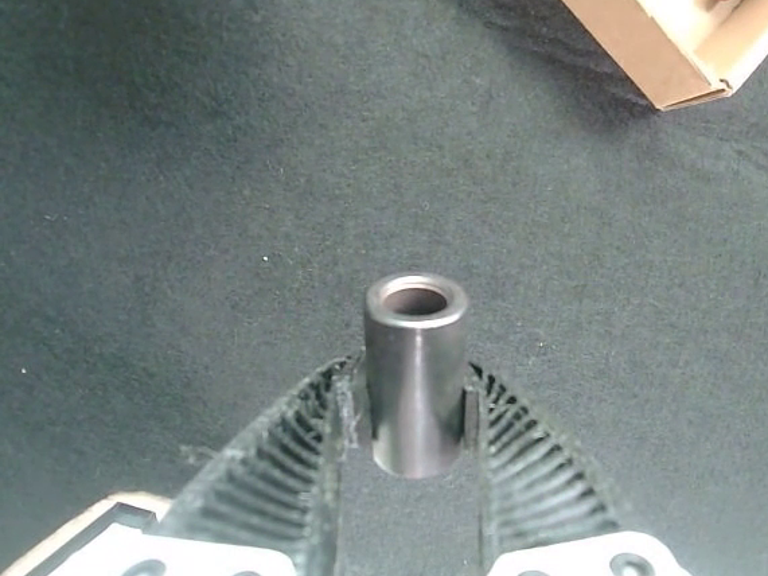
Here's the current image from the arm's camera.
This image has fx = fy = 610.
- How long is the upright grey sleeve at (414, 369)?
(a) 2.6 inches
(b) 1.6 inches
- b
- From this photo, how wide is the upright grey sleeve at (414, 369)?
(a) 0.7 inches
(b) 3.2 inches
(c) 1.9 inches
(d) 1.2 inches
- a
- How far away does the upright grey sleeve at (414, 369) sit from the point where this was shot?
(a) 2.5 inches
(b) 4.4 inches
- b
